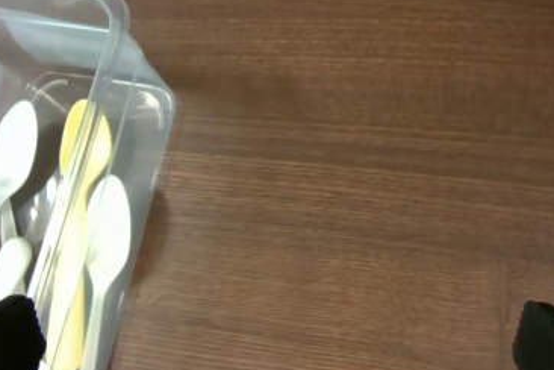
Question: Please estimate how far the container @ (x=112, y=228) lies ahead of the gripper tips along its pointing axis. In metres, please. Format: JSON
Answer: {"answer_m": 0.161}

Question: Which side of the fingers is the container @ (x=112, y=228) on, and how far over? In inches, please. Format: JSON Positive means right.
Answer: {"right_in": -3.7}

